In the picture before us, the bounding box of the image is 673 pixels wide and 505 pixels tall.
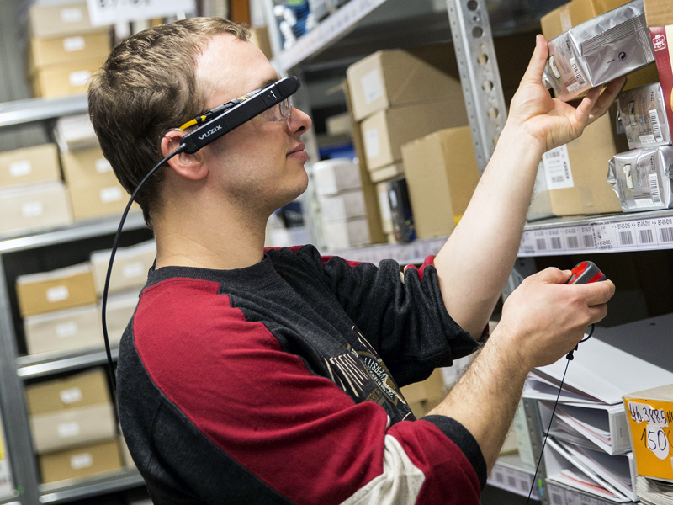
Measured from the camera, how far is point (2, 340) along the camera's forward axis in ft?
9.84

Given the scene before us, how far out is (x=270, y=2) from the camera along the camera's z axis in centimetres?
209

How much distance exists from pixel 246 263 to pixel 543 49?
59cm

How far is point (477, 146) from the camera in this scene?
128 centimetres

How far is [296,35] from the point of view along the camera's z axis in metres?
2.05

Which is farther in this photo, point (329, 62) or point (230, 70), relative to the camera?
point (329, 62)

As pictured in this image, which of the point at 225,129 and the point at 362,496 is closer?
the point at 362,496

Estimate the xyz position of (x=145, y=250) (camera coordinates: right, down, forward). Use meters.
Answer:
(-0.90, -0.01, 3.05)

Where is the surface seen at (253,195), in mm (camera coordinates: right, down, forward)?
(-138, -94, 1083)

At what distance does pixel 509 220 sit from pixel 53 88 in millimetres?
2689

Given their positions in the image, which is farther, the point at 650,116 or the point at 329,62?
the point at 329,62

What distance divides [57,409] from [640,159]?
2790 millimetres

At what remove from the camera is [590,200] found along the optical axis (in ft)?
3.75

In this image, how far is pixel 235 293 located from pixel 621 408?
24.7 inches

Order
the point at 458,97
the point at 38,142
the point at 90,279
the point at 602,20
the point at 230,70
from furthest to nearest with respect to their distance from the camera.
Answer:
the point at 38,142
the point at 90,279
the point at 458,97
the point at 230,70
the point at 602,20

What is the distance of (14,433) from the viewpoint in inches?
117

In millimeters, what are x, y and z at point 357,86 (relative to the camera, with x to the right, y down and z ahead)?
(59, -472, 1851)

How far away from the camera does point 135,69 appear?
3.53 ft

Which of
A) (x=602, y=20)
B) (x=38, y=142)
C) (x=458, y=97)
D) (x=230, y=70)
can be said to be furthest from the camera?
(x=38, y=142)

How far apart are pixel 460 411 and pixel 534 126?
481 millimetres

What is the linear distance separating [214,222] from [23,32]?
9.78ft

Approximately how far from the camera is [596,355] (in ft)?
3.91

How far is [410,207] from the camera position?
169cm
